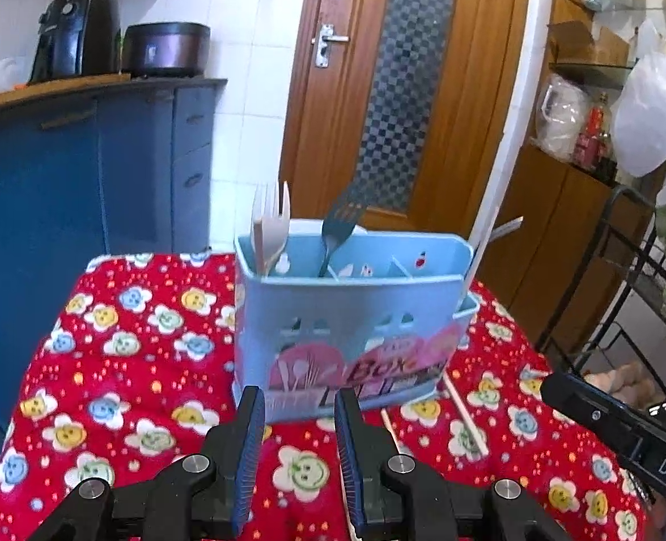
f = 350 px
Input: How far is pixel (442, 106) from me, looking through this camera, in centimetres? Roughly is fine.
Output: 125 centimetres
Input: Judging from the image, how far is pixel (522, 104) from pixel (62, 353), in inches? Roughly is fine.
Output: 64 inches
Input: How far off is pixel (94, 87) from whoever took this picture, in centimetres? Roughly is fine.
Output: 49 centimetres
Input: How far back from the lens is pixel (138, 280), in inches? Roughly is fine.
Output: 15 inches
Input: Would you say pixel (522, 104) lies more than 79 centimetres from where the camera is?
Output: yes
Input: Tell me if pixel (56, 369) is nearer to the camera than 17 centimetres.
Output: no
